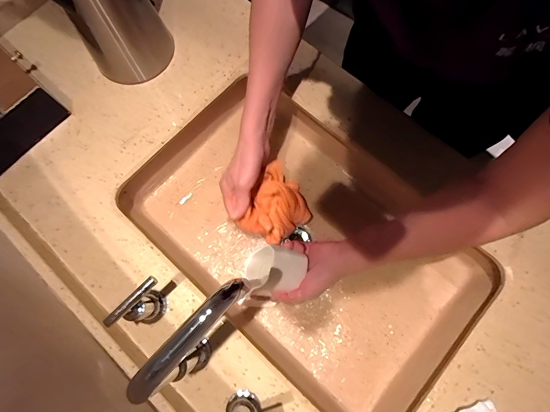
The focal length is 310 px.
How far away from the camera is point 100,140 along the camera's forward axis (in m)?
0.551

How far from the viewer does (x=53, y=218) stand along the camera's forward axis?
51.7cm

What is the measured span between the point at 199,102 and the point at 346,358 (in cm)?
53.5

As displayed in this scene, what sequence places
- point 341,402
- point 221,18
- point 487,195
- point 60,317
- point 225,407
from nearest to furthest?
point 487,195, point 225,407, point 341,402, point 221,18, point 60,317

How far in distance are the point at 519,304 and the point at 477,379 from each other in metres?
0.128

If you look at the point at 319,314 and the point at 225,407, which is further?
the point at 319,314

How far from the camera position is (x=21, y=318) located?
0.636m

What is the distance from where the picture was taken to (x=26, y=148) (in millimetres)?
549

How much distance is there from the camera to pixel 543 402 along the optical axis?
0.435 m

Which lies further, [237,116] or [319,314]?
[237,116]

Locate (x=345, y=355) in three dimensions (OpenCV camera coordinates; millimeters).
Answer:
(125, 267, 552)

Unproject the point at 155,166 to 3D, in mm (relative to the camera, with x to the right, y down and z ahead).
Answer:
(-233, -78, 603)

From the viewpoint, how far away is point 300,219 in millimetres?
580

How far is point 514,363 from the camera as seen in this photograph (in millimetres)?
447

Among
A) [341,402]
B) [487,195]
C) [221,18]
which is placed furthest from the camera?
[221,18]

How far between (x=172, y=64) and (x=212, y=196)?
0.868 ft

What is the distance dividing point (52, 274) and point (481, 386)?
63.9 centimetres

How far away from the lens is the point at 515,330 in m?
0.458

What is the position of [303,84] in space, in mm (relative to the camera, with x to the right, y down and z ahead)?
(53, -222, 567)

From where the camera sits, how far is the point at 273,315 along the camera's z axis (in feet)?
1.892

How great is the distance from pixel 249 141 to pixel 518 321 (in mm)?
481

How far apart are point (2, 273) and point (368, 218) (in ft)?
2.393

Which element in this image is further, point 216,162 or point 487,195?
point 216,162
